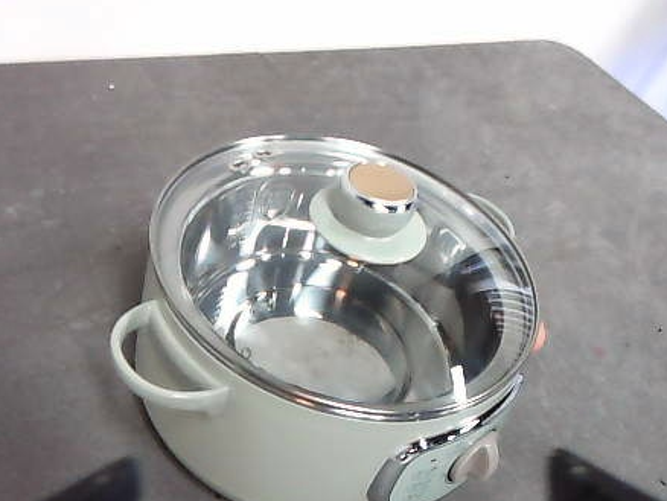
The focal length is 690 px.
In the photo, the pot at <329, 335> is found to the left of the gripper.
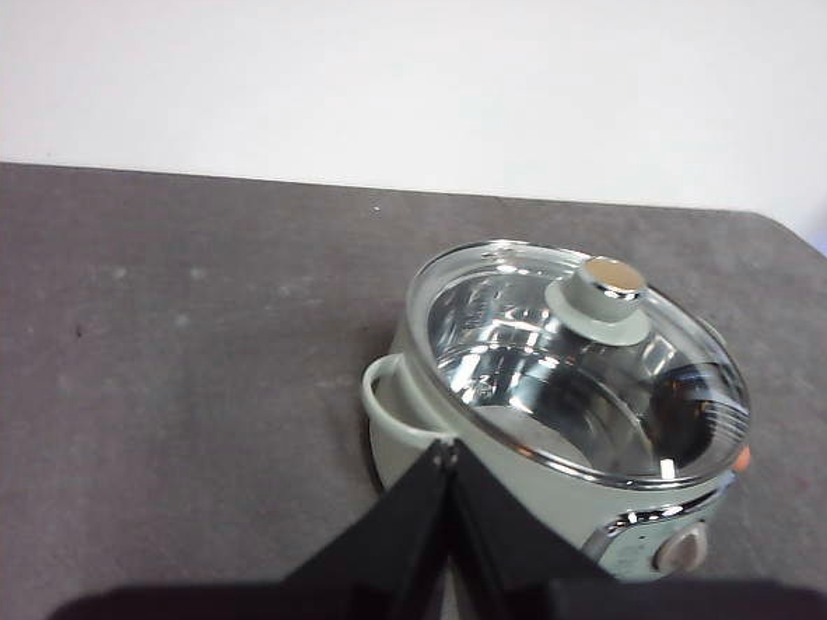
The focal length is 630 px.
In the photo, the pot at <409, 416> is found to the left of the gripper.
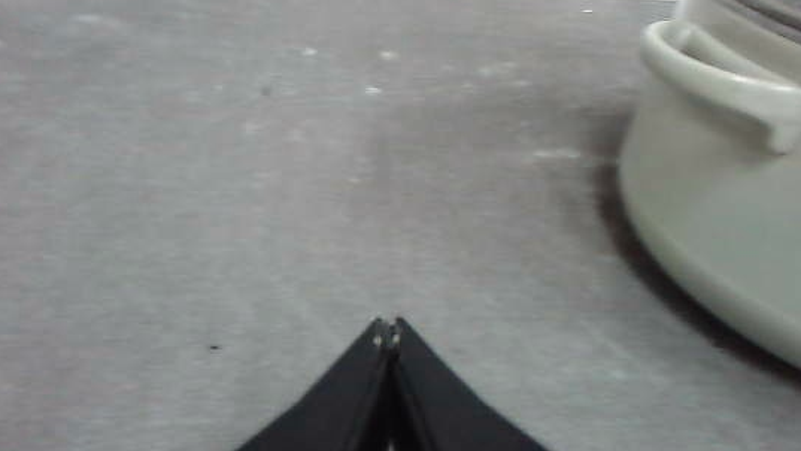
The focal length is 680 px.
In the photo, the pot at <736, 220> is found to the right of the gripper.
